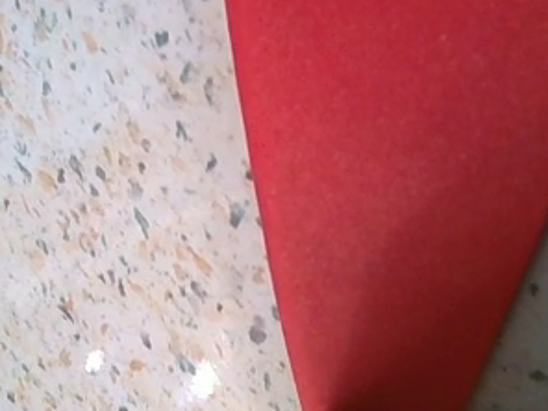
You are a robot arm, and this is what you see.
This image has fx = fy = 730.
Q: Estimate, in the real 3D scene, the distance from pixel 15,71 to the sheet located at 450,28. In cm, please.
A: approximately 7 cm
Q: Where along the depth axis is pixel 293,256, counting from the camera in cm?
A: approximately 8 cm
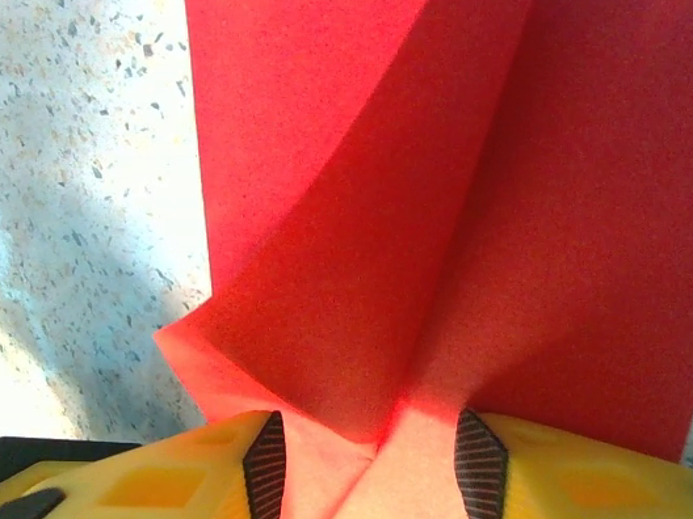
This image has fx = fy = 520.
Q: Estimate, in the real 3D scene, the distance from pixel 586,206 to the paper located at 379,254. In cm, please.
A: approximately 3 cm
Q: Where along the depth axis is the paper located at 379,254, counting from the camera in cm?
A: approximately 8 cm
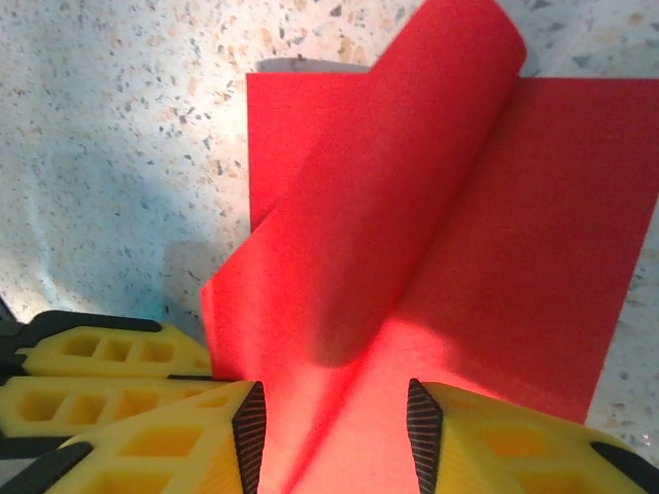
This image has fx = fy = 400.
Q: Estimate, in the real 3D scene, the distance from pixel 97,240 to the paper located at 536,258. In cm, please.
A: approximately 17 cm
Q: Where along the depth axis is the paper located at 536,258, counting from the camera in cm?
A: approximately 8 cm
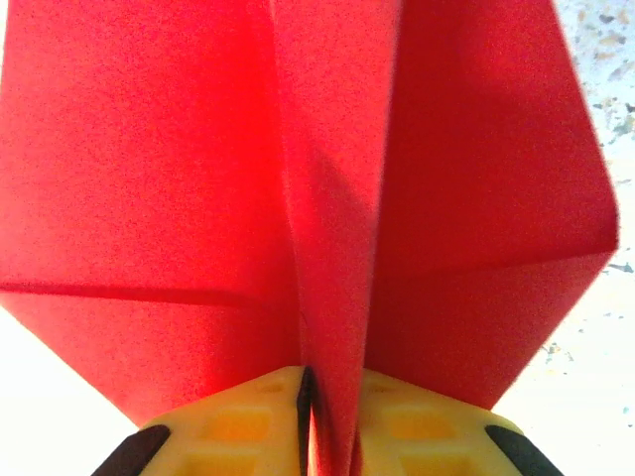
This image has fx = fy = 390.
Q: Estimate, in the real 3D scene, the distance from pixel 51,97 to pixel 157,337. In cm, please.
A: approximately 6 cm
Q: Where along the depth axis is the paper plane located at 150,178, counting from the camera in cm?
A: approximately 9 cm
